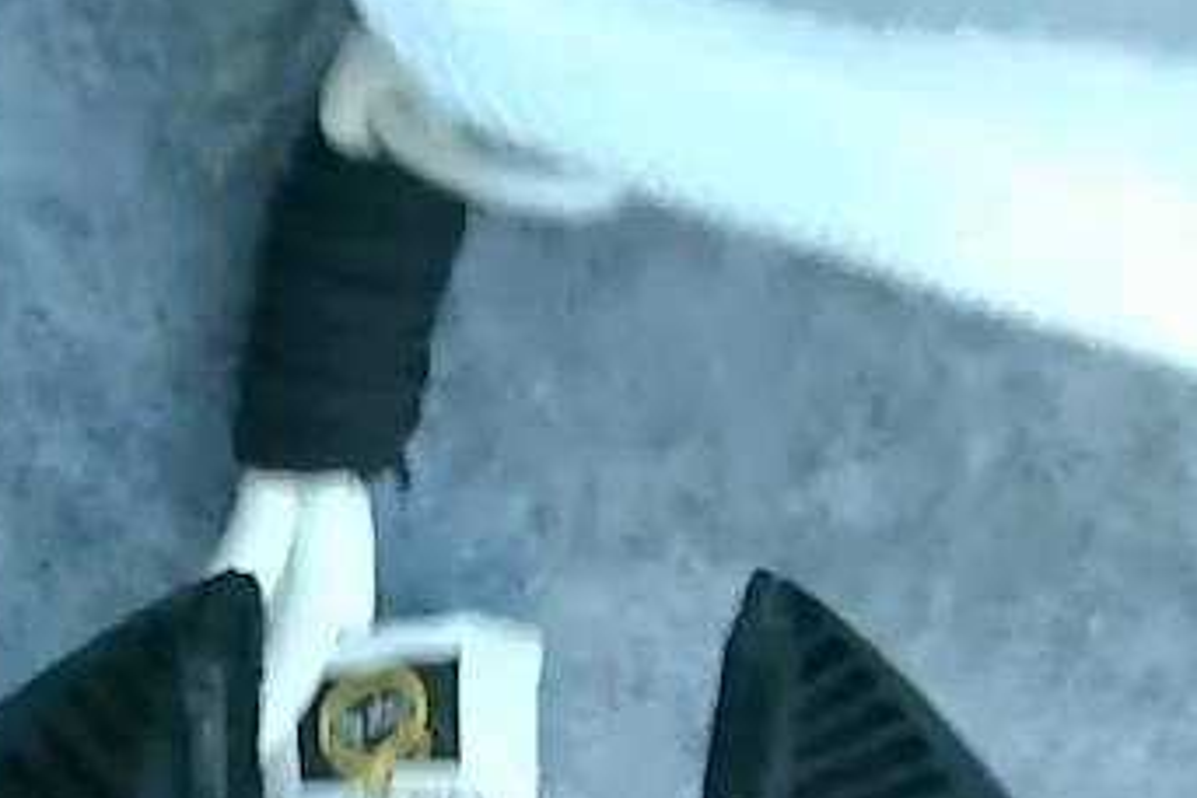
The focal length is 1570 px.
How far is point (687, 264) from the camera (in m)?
0.147
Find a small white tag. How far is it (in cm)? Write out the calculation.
Location: (414, 754)
Endpoints: (296, 734), (537, 740)
Size in pixels = sqrt((537 - 296)**2 + (740 - 734)**2) = 241 px
True size ~ 2.4 cm
Distance = focal length * true size / size in pixels = 1570 * 2.4 / 241 = 15.6 cm
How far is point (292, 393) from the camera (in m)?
0.145
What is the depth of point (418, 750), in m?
0.155
